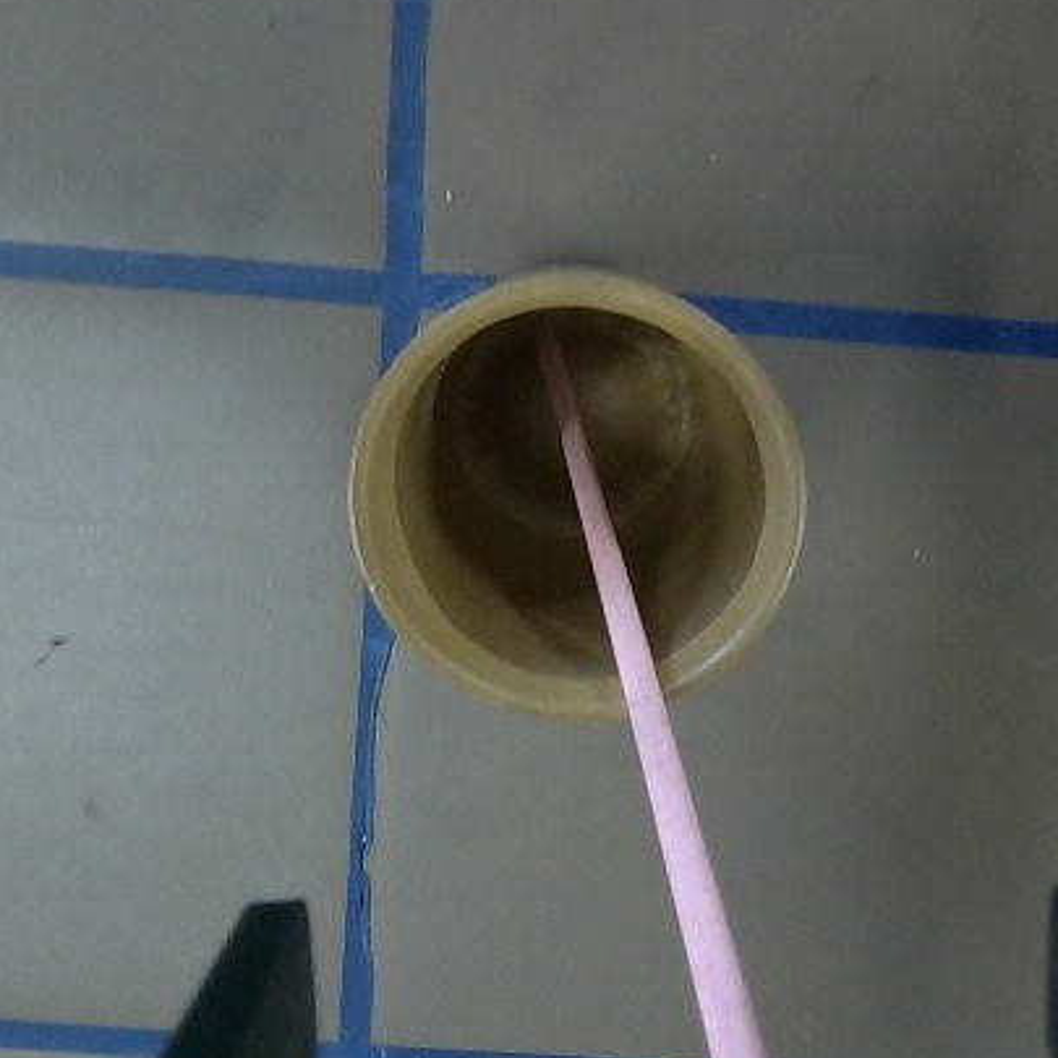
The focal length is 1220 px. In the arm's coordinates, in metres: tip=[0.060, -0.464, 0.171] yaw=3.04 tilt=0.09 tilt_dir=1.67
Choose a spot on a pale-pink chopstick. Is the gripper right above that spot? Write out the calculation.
Pale-pink chopstick: pixel (714, 960)
Going straight down, the gripper lands at: (645, 753)
Offset right in the picture ≈ 0.008 m
Offset up in the picture ≈ -0.018 m
Picture right, in the arm's axes = (cos(yaw), sin(yaw)) = (cos(3.04), sin(3.04)) = (-0.995, 0.101)
Picture up, in the arm's axes = (-sin(yaw), cos(yaw)) = (-0.101, -0.995)
Move = offset right × picture right + offset up × picture up = 0.008 × (-0.995, 0.101) + (-0.018) × (-0.101, -0.995) = (-0.006, 0.019) m
Goal = tip + move = (0.060, -0.464) + (-0.006, 0.019) = (0.054, -0.445) m
Distance to move = √((-0.006)² + 0.019²) = 0.01992 m
Lined up (within 0.02 m)? 0.01992 < 0.02, so yes
